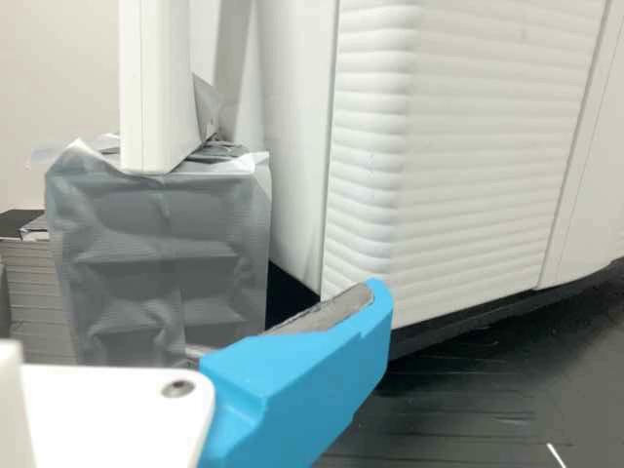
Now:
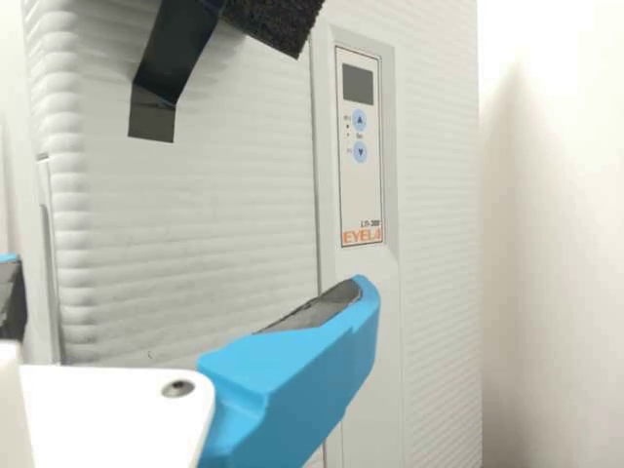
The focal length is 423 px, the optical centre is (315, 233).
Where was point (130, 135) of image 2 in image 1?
out of view
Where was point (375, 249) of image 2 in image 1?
out of view
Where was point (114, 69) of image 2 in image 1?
out of view
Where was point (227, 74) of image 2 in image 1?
out of view
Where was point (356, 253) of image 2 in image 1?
out of view
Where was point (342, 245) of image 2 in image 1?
out of view
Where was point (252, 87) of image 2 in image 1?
out of view
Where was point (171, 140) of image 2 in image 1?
out of view
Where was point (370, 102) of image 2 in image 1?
out of view
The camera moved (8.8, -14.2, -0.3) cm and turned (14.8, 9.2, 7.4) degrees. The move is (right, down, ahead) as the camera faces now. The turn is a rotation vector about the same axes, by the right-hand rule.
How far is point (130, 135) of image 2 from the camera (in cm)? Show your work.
Same point in image 1: out of view, so can't triangulate
Estimated depth ≈ 12.9 cm
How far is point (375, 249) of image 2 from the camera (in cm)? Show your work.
Same point in image 1: out of view, so can't triangulate
Estimated depth ≈ 19.2 cm
